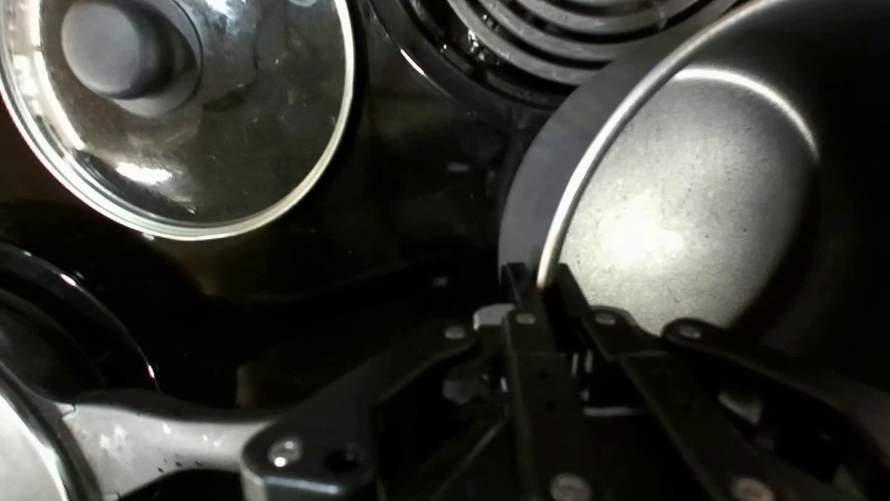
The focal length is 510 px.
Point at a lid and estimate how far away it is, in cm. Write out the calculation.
Position in the image: (177, 98)
Edge pixels: (14, 120), (345, 120)
Apparent size = 345 - 14 = 331 px
Actual size ≈ 18.1 cm
Distance from the camera = focal length · actual size / apparent size = 510 · 18.1 / 331 = 27.9 cm
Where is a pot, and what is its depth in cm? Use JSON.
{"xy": [699, 183], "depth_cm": 21.7}
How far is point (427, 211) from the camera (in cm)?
28.6
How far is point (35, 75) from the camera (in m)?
0.28
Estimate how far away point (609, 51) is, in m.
0.25
